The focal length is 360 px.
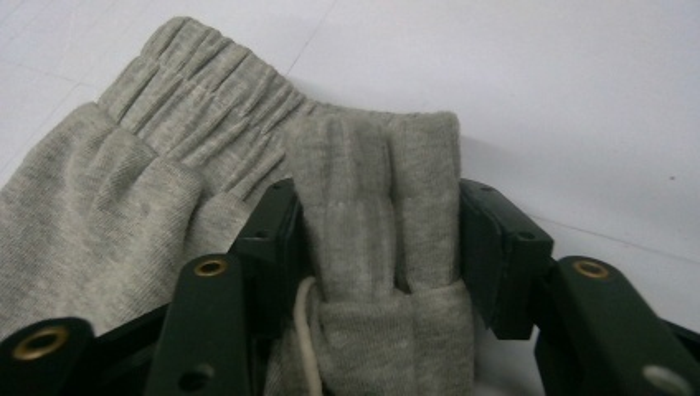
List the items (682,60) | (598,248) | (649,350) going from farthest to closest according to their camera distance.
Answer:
(682,60)
(598,248)
(649,350)

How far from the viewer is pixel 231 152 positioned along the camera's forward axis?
4.45 inches

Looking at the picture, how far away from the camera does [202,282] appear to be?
2.53 inches

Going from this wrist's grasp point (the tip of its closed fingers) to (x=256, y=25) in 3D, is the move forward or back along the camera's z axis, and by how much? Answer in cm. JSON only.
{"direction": "forward", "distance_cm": 6.8}

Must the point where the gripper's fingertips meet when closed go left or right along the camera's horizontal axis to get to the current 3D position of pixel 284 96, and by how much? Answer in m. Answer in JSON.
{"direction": "left", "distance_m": 0.030}

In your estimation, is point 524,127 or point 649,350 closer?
point 649,350

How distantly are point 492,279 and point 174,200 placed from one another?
3.36 inches

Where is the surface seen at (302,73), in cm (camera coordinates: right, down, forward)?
(-2.0, -5.5, 15.8)

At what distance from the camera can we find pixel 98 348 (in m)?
0.057

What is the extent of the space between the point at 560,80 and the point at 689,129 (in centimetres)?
4.1

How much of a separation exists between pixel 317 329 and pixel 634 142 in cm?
11.3

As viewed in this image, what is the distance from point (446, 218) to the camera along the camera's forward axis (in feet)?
0.276

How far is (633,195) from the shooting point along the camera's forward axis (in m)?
0.106

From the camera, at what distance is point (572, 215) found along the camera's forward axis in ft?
0.352

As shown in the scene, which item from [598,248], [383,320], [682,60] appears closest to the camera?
[383,320]

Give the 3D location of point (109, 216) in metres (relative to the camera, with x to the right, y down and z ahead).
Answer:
(-0.069, 0.006, 0.103)

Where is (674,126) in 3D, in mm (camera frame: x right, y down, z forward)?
(103, -23, 113)

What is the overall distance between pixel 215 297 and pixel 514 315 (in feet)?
0.192

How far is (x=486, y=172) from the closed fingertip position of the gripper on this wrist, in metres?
0.040

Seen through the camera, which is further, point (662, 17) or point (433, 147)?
point (662, 17)

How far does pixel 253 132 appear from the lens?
0.378 ft

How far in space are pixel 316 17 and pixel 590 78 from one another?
0.121 m

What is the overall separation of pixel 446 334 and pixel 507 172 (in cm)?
6.1

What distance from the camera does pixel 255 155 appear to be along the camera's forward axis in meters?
0.113

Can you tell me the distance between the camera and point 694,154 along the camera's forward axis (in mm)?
108

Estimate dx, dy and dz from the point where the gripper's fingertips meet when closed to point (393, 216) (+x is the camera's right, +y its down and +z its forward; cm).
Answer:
(0.2, -0.2, -2.6)

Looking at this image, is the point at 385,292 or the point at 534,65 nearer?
the point at 385,292
